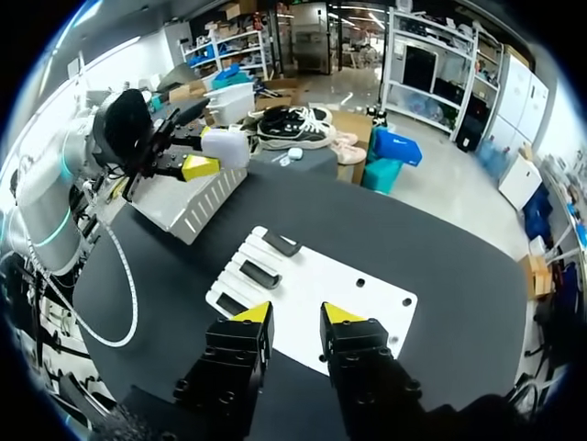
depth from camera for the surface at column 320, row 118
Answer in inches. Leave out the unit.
26.6
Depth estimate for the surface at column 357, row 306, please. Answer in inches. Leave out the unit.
9.9
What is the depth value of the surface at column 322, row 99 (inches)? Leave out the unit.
100.7
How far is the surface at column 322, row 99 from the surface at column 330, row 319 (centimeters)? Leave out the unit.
328.2
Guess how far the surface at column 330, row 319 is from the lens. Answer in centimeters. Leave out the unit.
9.0
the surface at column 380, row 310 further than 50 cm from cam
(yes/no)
No.
